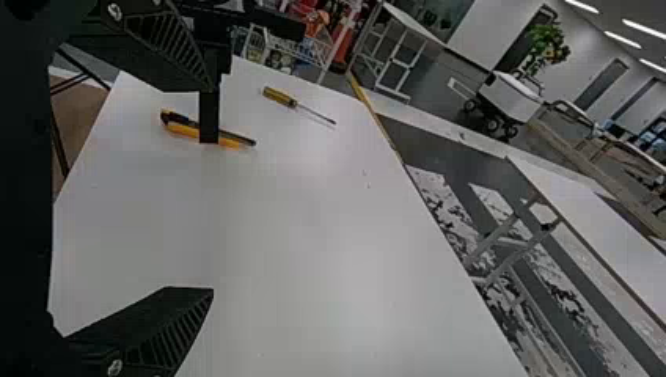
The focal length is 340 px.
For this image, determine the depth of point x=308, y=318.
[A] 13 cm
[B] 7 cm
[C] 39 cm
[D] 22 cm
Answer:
C
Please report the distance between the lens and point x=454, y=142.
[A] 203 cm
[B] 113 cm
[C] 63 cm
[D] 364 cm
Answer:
D
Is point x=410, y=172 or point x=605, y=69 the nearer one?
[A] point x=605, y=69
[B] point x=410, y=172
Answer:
B
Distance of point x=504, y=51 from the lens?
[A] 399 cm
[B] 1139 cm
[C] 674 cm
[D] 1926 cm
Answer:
C
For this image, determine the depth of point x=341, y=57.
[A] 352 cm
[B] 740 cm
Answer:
A
